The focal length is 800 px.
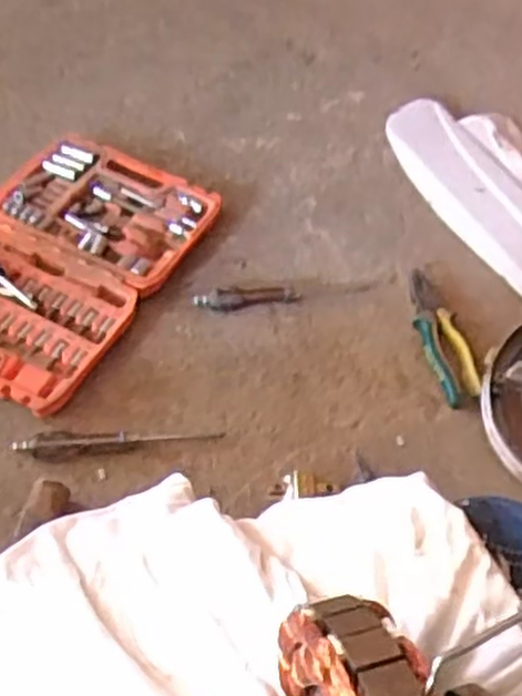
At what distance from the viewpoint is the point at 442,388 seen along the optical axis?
2.972 ft

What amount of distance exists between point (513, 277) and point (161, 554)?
73.5 centimetres

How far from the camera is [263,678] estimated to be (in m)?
0.378

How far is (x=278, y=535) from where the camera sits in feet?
1.407

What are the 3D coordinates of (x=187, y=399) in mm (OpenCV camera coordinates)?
(-79, 56, 857)

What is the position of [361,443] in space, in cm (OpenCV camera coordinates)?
(10.6, 10.2, 84.5)

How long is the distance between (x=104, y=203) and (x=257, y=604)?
688 mm

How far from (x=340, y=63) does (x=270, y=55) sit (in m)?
0.099

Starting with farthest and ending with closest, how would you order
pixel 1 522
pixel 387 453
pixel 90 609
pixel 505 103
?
pixel 505 103 > pixel 387 453 > pixel 1 522 > pixel 90 609

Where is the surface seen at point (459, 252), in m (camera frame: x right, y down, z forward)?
(0.249, -0.118, 1.048)

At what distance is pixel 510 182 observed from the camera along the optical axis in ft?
3.614

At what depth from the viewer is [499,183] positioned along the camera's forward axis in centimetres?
110.0

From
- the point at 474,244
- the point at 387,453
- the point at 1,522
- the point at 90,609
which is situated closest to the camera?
the point at 90,609

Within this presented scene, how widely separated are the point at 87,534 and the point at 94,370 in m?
0.418

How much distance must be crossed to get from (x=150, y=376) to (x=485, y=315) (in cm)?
40.1

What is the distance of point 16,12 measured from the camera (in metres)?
1.198

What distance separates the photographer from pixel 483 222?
1.069 metres

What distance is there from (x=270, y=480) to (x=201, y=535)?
395 mm

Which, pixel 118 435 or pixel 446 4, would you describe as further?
pixel 446 4

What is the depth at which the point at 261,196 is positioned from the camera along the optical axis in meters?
1.041

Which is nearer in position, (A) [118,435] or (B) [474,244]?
(A) [118,435]

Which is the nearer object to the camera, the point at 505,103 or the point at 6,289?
the point at 6,289

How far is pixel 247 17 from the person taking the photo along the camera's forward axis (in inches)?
48.47
